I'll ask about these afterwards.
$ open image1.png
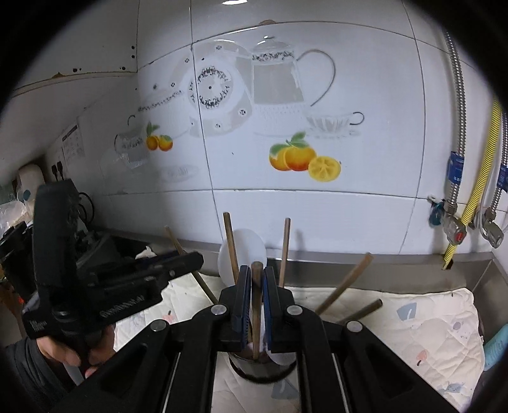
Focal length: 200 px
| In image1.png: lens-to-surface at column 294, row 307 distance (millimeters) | 80 |
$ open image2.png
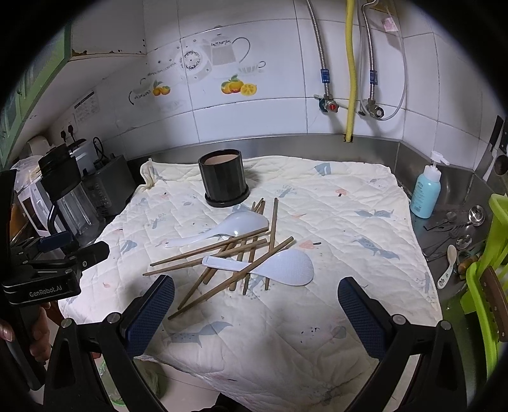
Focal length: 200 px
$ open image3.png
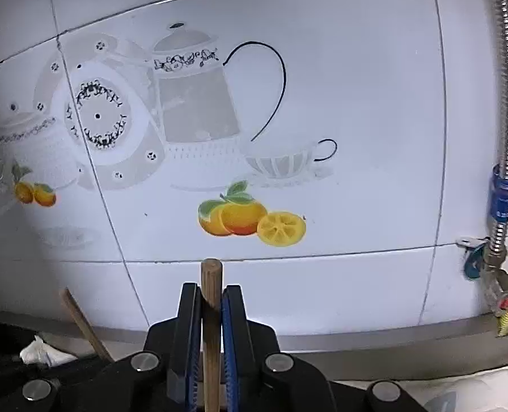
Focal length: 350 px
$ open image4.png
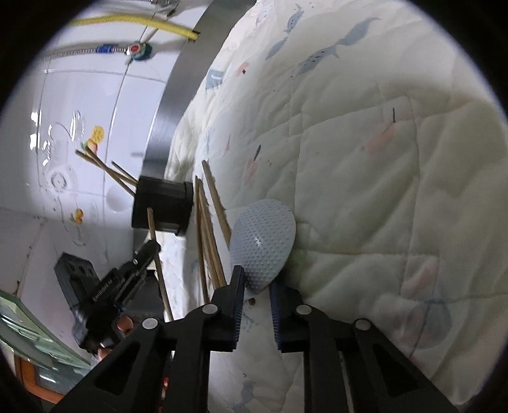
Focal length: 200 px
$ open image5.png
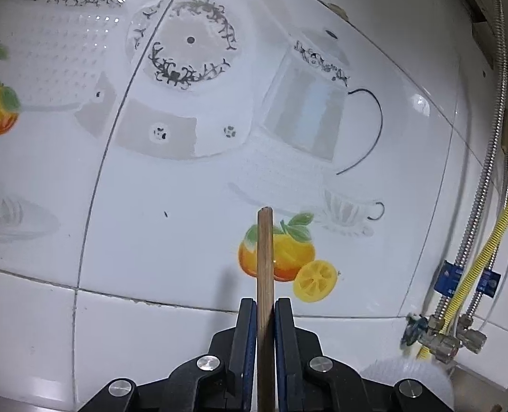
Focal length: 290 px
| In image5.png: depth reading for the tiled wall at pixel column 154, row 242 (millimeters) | 167 |
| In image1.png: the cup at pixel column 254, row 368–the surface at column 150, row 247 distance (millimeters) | 343 |
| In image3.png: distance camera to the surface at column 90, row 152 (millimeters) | 308 |
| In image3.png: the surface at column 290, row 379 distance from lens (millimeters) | 74 |
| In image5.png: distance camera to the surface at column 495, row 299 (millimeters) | 399 |
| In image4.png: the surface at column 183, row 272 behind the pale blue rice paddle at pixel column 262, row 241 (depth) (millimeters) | 217 |
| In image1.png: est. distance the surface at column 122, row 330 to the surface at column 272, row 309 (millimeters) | 413 |
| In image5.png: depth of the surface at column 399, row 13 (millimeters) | 229 |
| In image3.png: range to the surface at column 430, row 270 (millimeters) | 327 |
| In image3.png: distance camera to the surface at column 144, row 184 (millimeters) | 318 |
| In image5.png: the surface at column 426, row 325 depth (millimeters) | 309 |
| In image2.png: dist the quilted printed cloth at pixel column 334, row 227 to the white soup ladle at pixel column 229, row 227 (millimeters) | 205 |
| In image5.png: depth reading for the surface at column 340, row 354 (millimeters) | 267 |
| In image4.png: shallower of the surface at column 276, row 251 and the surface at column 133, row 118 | surface at column 276, row 251 |
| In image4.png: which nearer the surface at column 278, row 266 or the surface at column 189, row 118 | surface at column 278, row 266 |
